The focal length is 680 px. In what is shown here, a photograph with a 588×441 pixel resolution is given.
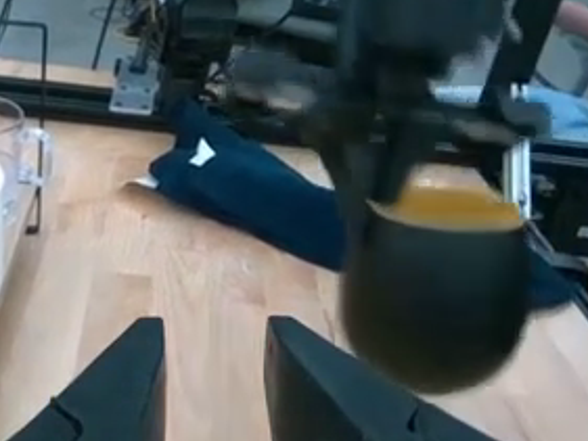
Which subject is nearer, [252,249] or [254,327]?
[254,327]

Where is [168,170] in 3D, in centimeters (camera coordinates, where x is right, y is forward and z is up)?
(-12.5, 66.2, 5.0)

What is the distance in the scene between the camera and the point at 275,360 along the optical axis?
0.097 metres

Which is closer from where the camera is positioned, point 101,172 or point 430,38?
point 430,38

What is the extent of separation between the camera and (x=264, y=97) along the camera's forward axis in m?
0.391

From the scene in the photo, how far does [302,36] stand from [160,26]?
344 mm

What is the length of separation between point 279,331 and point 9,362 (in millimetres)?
398

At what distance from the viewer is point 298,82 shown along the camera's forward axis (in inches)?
15.47

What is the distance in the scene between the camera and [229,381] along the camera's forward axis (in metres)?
0.477

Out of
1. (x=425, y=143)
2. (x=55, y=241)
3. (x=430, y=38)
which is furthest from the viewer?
(x=55, y=241)

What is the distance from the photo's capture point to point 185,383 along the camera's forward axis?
0.464m

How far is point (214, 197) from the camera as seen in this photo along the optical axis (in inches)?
25.44

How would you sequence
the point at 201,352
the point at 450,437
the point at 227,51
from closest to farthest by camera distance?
the point at 450,437
the point at 201,352
the point at 227,51

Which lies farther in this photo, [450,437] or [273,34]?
[273,34]

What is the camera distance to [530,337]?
604 millimetres

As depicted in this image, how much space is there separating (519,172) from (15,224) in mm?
557

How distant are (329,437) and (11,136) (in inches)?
17.04

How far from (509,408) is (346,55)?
288mm

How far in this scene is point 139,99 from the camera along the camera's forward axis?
815 millimetres

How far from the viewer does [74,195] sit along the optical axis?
0.643 metres

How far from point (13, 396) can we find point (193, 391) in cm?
12.2

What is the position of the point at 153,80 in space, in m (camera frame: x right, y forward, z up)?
(-0.177, 0.844, 0.177)

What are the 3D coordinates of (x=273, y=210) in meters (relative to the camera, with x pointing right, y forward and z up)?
(-0.022, 0.643, 0.010)
